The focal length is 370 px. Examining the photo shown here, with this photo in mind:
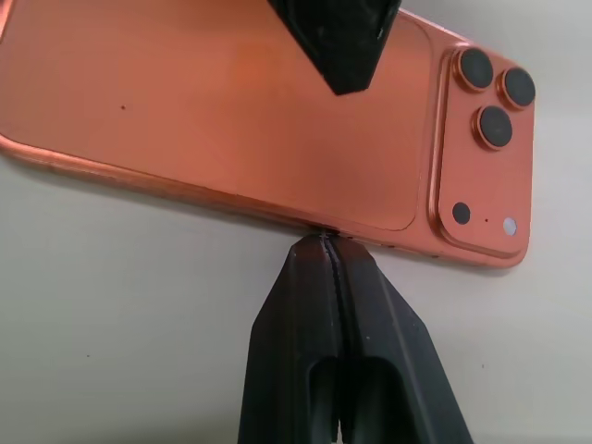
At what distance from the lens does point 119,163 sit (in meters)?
0.082

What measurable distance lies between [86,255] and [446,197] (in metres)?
0.101

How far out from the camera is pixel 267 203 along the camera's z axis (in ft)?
0.294

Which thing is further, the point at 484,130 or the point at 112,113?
the point at 484,130

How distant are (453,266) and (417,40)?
79 mm

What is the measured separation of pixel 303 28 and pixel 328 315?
0.054m

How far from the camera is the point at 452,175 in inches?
4.53

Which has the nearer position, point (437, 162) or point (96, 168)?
point (96, 168)

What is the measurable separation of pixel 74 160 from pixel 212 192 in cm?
3.0

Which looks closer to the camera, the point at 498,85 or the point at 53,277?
the point at 53,277

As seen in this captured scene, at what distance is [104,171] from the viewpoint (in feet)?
0.267

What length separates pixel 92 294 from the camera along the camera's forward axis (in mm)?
88

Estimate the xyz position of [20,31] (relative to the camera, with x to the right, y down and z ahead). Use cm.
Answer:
(-6.0, -4.2, 8.0)

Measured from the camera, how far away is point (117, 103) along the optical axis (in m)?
0.082

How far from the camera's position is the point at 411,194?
0.352 feet

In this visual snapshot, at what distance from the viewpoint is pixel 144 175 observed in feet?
0.273

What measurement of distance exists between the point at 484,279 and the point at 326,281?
86mm

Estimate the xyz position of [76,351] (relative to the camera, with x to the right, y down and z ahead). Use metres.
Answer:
(-0.051, 0.031, 0.086)

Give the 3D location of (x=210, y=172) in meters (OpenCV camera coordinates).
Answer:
(-0.019, -0.012, 0.086)

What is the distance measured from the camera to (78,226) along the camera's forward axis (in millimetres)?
87

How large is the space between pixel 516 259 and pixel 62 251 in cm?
13.8
